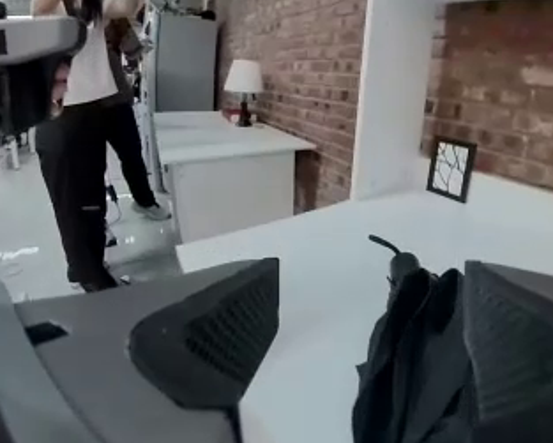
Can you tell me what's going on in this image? A gripper reaches over a white surface toward a folded black fabric item, with people standing in the background of a brick-walled room.
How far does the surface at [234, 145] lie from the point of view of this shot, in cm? Approx. 111 centimetres
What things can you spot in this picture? Gripper jaws, white tables, a lamp, a framed item, a dark fabric bundle, people, brick walls
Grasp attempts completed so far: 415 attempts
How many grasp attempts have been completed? 415 attempts
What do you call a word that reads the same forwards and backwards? It is called a palindrome.
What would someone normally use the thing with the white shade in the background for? It is normally used to light up a room or a tabletop.
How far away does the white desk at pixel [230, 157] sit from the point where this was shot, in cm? Approx. 102 centimetres
